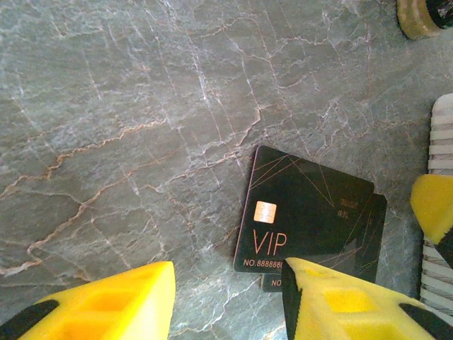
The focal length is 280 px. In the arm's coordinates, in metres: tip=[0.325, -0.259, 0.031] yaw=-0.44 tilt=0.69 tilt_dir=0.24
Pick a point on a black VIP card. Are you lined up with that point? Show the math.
Black VIP card: at (304, 209)
Spot straight below the gripper: (202, 258)
Offset right in the picture ≈ 0.053 m
Offset up in the picture ≈ 0.014 m
Picture right, in the arm's axes = (cos(yaw), sin(yaw)) = (cos(-0.44), sin(-0.44)) = (0.905, -0.426)
Picture up, in the arm's axes = (-sin(yaw), cos(yaw)) = (0.426, 0.905)
Move = offset right · picture right + offset up · picture up = 0.053 · (0.905, -0.426) + 0.014 · (0.426, 0.905) = (0.054, -0.010) m
Target = tip + move = (0.325, -0.259) + (0.054, -0.010) = (0.379, -0.269) m
Length of the move = √(0.054² + (-0.010)²) = 0.055 m
Lined up (within 0.02 m)? 0.055 ≥ 0.02, so no
